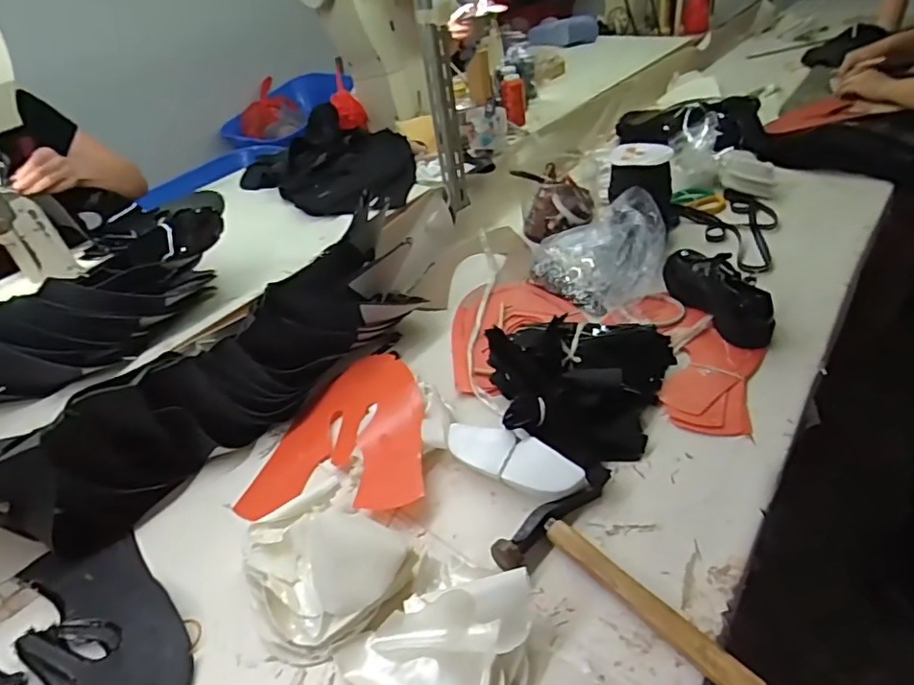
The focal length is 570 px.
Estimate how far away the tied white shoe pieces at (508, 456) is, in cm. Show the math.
Opposite edges: (449, 425), (583, 488)
Physical size ≈ 16.8 cm
Apparent size = √((583 - 449)² + (488 - 425)²) = 148 px
Distance from the camera = focal length × physical size / apparent size = 570 × 16.8 / 148 = 64.7 cm
